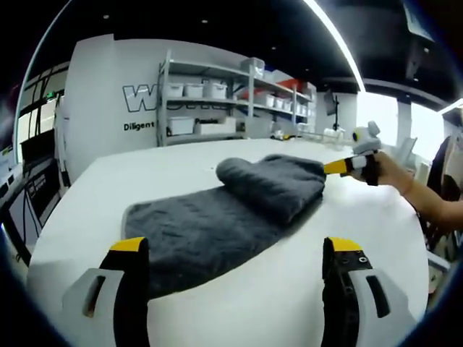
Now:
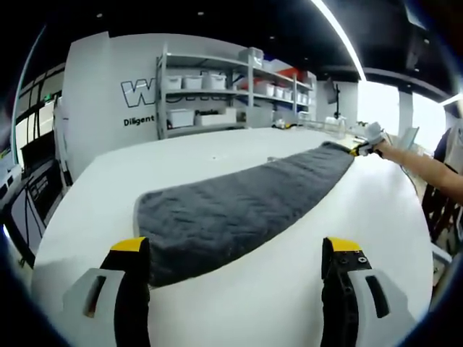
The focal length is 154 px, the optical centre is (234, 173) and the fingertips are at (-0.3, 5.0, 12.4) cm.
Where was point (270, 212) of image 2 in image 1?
[257, 227]
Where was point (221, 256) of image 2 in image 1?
[207, 271]
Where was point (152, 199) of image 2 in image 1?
[141, 211]
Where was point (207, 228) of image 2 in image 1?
[194, 243]
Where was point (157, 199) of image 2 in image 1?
[145, 211]
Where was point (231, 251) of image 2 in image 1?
[218, 266]
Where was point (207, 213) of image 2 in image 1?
[195, 227]
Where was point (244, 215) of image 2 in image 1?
[231, 229]
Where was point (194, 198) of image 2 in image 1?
[182, 211]
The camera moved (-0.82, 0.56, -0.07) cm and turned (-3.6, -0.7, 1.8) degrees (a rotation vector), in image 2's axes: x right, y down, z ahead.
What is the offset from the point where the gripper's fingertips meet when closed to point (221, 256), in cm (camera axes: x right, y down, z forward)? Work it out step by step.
Same point in image 1: (207, 271)
Lens distortion: too large to triangulate
Depth by eye ≈ 13.3 cm
Right of the camera ≈ -1.3 cm
Down from the camera ≈ 8.0 cm
Offset = (right, down, depth) - fingertips = (-1.3, 8.0, 13.3) - (-0.3, 5.0, 12.4) = (-1.0, 3.0, 0.9) cm
Between the fingers? no
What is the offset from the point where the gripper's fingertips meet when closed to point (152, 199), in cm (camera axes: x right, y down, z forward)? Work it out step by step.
Same point in image 1: (141, 211)
Lens distortion: too large to triangulate
Depth by eye ≈ 21.2 cm
Right of the camera ≈ -12.7 cm
Down from the camera ≈ 4.0 cm
Offset = (right, down, depth) - fingertips = (-12.7, 4.0, 21.2) - (-0.3, 5.0, 12.4) = (-12.4, -1.0, 8.8) cm
Between the fingers? no
